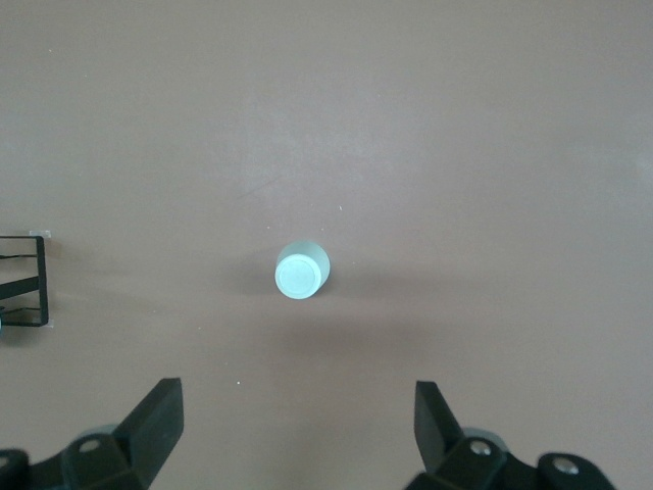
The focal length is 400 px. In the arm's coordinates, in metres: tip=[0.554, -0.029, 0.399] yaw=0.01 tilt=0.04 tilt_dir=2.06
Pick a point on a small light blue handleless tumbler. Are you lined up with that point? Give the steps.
Small light blue handleless tumbler: pixel (302, 262)
Where the gripper would land: (322, 273)
Gap right in the image ≈ -0.025 m
Gap up in the image ≈ 0.014 m
Image right, in the arm's axes = (cos(yaw), sin(yaw)) = (cos(0.01), sin(0.01)) = (1.000, 0.010)
Image up, in the arm's axes = (-sin(yaw), cos(yaw)) = (-0.010, 1.000)
Move = gap right × image right + gap up × image up = -0.025 × (1.000, 0.010) + 0.014 × (-0.010, 1.000) = (-0.025, 0.014) m
Target = tip + move = (0.554, -0.029) + (-0.025, 0.014) = (0.529, -0.015) m
Length of the move = √((-0.025)² + 0.014²) = 0.029 m
Lined up (within 0.02 m)? 0.029 ≥ 0.02, so no
